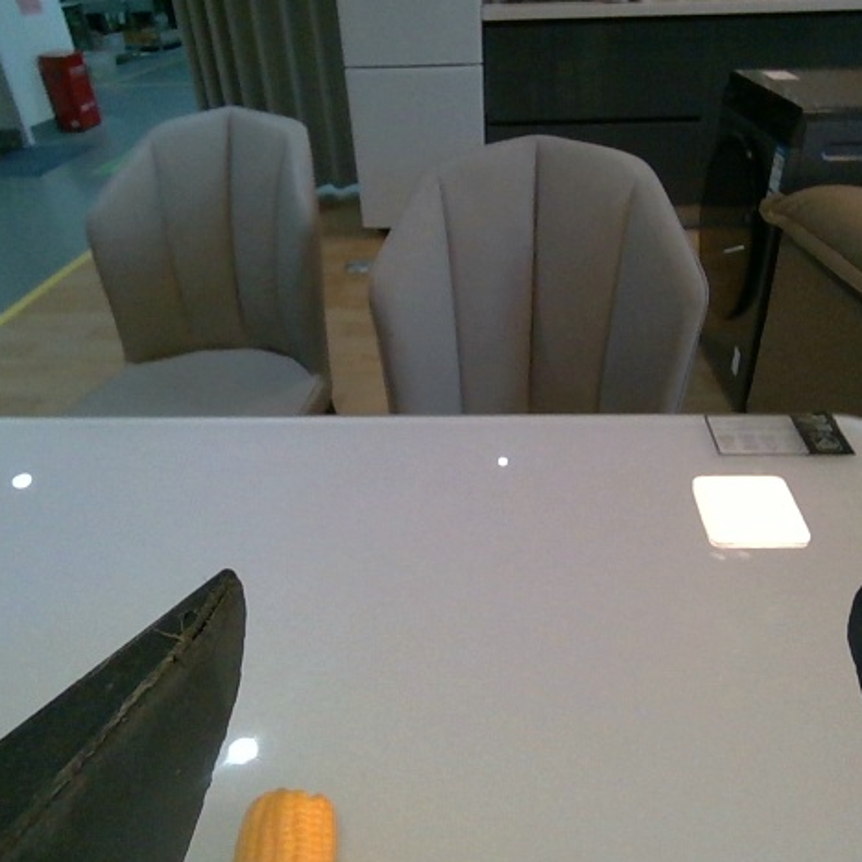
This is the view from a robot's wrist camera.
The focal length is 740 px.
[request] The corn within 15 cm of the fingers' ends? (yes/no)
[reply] No
